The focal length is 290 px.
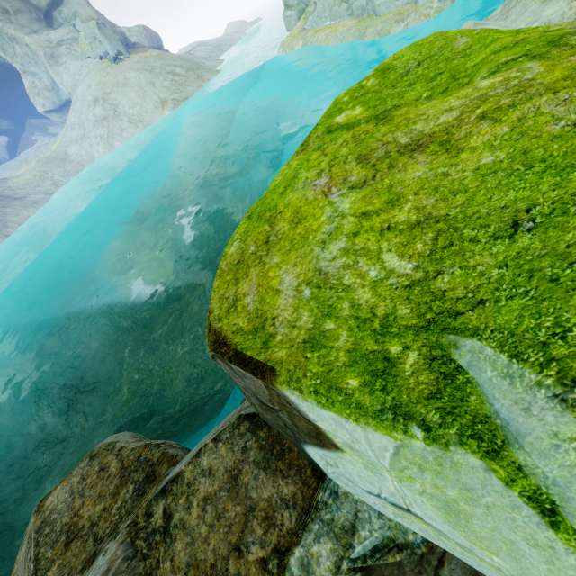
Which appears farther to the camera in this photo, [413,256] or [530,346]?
[413,256]

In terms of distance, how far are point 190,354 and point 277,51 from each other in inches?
1124

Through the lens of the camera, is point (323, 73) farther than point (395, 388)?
Yes

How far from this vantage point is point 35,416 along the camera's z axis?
59.3 ft

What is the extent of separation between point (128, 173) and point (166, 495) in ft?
123

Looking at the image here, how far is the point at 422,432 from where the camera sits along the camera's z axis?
3.59 feet

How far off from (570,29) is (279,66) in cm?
3038

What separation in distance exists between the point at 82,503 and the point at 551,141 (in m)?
5.40

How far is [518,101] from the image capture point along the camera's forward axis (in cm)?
134

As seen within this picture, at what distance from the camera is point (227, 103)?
3325 centimetres

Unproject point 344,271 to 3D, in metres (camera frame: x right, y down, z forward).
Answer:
(0.28, -0.08, 1.45)

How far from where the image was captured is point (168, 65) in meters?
36.1

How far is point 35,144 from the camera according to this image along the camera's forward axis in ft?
160

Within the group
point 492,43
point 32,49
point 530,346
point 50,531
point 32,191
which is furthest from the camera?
point 32,49

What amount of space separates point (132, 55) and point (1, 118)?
30.5 m

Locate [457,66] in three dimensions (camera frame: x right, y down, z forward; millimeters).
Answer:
(1333, -1744, 2264)

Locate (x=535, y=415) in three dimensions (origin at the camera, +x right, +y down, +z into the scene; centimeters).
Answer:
(80, 41, 93)

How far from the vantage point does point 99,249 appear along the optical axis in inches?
958

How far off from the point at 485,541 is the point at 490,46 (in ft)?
10.0

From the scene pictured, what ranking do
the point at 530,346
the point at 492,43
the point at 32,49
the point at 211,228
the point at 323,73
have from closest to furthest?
the point at 530,346 → the point at 492,43 → the point at 323,73 → the point at 211,228 → the point at 32,49

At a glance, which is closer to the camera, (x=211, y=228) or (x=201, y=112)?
(x=211, y=228)

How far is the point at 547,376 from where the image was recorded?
0.89 meters

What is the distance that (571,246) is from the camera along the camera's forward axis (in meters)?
0.95
